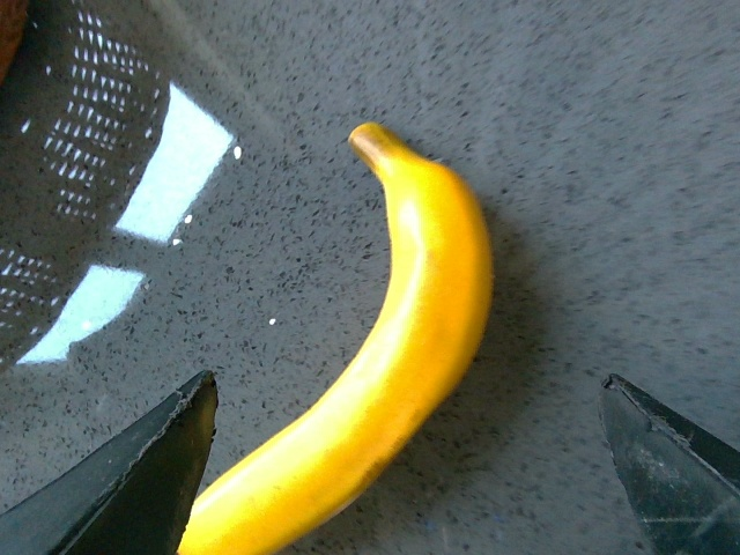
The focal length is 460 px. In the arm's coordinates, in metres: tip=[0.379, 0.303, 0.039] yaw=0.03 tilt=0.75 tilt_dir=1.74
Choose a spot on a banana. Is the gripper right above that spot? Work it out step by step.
Banana: pixel (309, 471)
Spot straight below the gripper: (412, 385)
Error right in the picture: about -0.033 m
Error up in the picture: about -0.028 m
Picture right, in the arm's axes = (cos(yaw), sin(yaw)) = (cos(0.03), sin(0.03)) = (1.000, 0.030)
Picture up, in the arm's axes = (-sin(yaw), cos(yaw)) = (-0.030, 1.000)
Move = error right * picture right + error up * picture up = -0.033 * (1.000, 0.030) + (-0.028) * (-0.030, 1.000) = (-0.032, -0.029) m
New position = tip + move = (0.379, 0.303) + (-0.032, -0.029) = (0.347, 0.274) m
Length of the move = sqrt((-0.032)^2 + (-0.029)^2) = 0.043 m
Lined up (within 0.02 m)? 0.043 >= 0.02, so no
